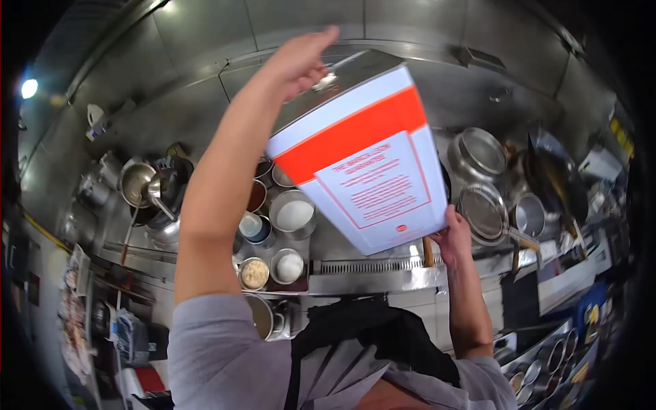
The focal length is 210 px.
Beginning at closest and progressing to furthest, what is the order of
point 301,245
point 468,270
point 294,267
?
point 468,270 → point 294,267 → point 301,245

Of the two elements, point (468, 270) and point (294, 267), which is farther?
point (294, 267)

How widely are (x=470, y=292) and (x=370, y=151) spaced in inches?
13.34

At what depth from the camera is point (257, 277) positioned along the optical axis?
0.70 meters

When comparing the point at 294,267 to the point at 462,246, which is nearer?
the point at 462,246

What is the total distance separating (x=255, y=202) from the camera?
2.560 ft

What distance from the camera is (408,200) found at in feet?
1.14

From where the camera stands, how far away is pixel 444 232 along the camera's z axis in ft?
1.39

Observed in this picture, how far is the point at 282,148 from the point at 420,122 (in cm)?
18.9

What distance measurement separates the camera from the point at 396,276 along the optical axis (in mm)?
811

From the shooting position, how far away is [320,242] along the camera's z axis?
0.96 metres

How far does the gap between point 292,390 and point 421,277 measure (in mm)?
858

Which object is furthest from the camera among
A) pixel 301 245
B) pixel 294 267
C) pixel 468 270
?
pixel 301 245

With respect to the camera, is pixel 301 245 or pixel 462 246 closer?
pixel 462 246

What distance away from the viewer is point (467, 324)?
0.973ft

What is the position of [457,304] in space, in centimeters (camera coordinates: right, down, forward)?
(27.7, 20.1, 33.5)

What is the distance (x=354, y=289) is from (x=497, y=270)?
681mm

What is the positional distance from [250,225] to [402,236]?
49.6 centimetres

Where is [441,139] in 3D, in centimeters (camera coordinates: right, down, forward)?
(73.8, -42.6, 111.8)

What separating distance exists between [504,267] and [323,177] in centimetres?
96.7

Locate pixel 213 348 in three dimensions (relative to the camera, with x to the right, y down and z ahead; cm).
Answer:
(-9.4, 12.0, 13.1)

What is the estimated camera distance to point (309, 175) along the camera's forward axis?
0.31 metres

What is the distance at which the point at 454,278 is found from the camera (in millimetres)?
354
